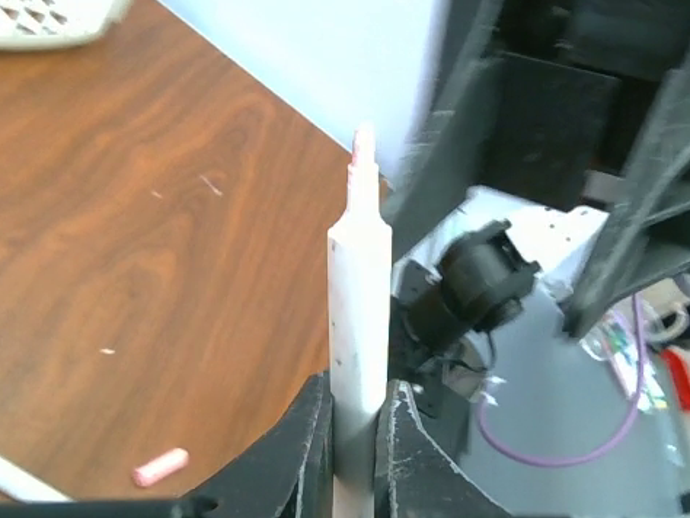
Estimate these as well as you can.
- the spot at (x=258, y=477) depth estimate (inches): 3
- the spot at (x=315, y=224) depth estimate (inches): 24
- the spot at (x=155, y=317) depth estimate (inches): 17
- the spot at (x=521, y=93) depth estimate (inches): 8
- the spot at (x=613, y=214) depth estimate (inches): 5
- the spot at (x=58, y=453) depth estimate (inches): 13
